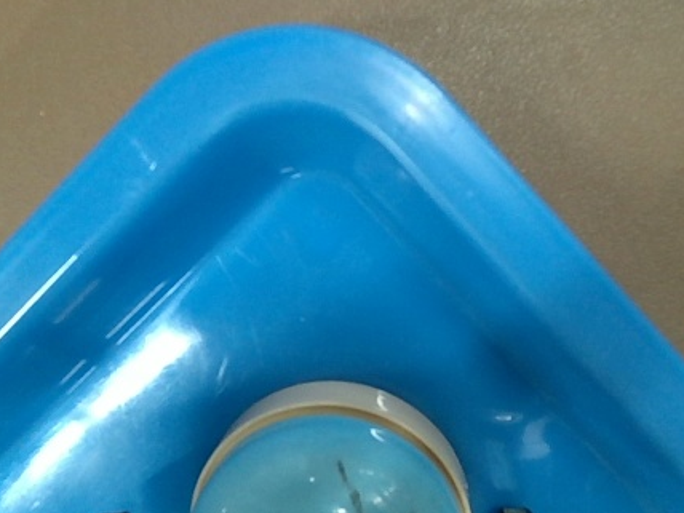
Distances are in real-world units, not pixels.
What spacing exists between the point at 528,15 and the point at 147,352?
0.115 m

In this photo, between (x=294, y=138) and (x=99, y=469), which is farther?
(x=99, y=469)

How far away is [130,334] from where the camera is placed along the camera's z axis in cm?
14.5

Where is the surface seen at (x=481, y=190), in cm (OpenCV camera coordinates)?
(2.4, -1.1, 10.8)

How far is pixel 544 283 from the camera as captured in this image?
10.9cm

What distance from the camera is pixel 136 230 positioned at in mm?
117

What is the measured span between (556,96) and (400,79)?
0.150 feet

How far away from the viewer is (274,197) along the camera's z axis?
139 millimetres

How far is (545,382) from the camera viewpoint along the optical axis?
0.132 metres

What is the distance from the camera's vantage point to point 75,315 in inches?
4.96

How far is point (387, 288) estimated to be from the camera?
5.51 inches

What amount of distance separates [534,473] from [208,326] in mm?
84

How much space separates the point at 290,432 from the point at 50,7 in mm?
110

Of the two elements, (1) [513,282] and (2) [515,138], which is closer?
(1) [513,282]

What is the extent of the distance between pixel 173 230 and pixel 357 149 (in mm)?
40

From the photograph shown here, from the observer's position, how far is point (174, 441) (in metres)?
0.149

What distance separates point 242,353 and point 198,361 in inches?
0.42

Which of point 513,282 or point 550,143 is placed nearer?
point 513,282

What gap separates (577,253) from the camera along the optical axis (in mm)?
108

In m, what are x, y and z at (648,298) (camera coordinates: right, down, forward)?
(0.069, 0.009, 0.136)

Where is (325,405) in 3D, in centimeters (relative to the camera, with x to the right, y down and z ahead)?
(-0.4, 3.2, 12.9)
